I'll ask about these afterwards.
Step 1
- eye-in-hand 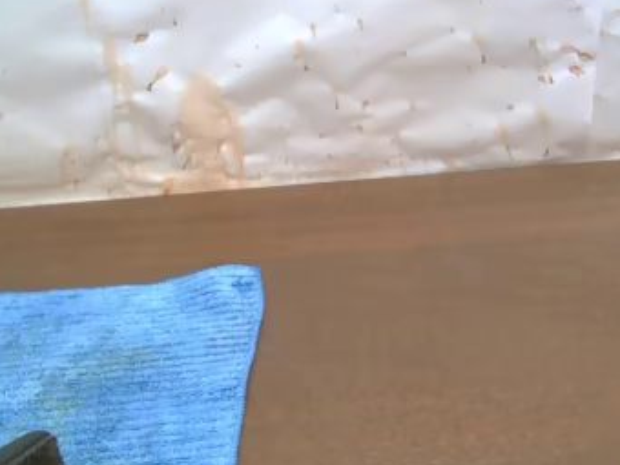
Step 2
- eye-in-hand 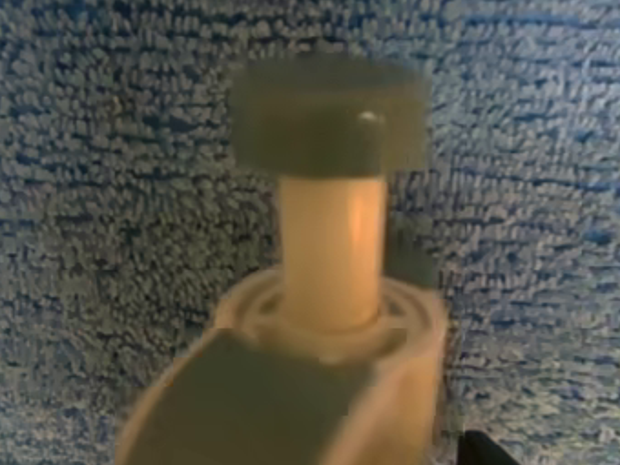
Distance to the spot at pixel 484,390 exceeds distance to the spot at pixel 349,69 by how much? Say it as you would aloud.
twenty-four millimetres
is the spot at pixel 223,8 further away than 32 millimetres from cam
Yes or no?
yes
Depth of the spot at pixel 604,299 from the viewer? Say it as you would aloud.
eighty-six millimetres
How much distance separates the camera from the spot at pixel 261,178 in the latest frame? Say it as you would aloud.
eighty millimetres
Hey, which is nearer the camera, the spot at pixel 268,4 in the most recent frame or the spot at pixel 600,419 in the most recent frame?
the spot at pixel 268,4 in the most recent frame
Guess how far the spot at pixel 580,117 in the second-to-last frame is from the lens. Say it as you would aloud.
five hundred eighty-nine millimetres
